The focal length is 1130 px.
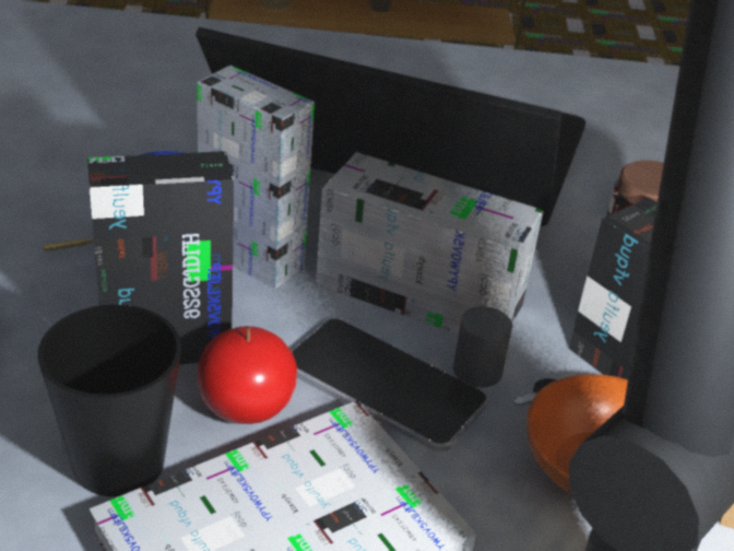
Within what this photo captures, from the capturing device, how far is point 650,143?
1.20 meters

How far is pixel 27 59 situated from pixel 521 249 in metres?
0.65

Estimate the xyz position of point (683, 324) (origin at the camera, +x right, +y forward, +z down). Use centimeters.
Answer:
(14.3, 50.7, 2.2)

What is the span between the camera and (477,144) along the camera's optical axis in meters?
0.96

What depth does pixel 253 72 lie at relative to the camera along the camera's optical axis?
0.97 m

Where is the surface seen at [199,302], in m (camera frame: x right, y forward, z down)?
(-0.124, 0.837, 0.020)

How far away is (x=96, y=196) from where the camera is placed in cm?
76.0

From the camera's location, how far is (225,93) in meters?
0.88

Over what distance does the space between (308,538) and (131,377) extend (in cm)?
17.2

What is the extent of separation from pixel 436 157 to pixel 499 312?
19.1 cm

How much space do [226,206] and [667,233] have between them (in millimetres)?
375

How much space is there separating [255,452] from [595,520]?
0.899 ft

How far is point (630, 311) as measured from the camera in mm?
852

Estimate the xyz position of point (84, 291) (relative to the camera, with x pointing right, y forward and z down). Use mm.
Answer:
(-233, 931, 13)

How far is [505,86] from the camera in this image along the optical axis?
50.40 inches

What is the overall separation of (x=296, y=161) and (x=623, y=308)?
279mm

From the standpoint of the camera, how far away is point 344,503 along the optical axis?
74.5 cm

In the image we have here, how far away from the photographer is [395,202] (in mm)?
894
